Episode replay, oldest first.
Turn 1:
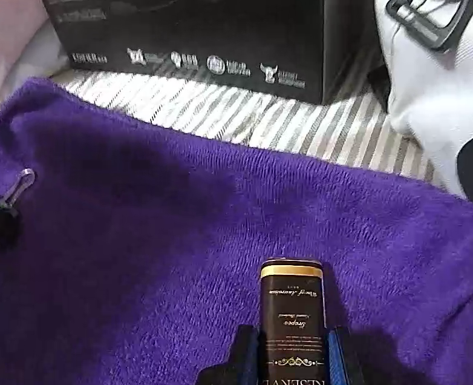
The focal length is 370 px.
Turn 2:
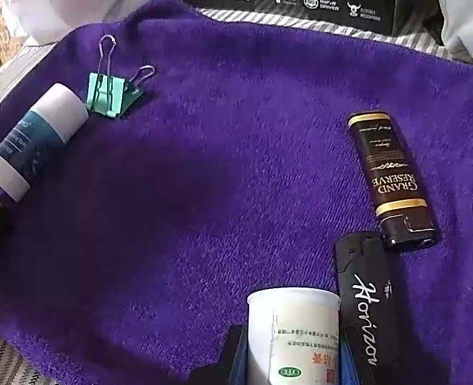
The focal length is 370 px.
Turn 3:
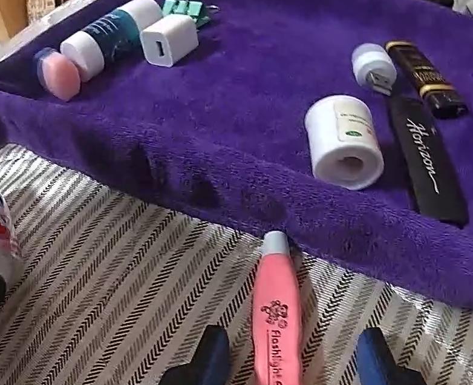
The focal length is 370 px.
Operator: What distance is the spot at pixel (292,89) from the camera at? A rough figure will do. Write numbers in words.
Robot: Two hundred eight millimetres.
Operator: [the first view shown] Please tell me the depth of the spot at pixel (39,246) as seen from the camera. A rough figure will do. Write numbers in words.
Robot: One hundred seventy-six millimetres.
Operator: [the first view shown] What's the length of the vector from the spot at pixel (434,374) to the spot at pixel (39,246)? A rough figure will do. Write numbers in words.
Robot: One hundred eighty-seven millimetres.
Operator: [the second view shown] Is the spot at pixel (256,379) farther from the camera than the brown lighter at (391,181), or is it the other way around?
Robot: The brown lighter at (391,181).
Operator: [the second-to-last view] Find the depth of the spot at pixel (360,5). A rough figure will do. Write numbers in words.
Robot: Two hundred forty-three millimetres.
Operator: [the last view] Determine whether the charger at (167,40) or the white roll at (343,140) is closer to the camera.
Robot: The white roll.
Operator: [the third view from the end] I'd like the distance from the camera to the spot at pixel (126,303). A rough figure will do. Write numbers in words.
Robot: One hundred forty-eight millimetres.
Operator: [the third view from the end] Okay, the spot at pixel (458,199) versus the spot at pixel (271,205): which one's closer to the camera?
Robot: The spot at pixel (458,199).
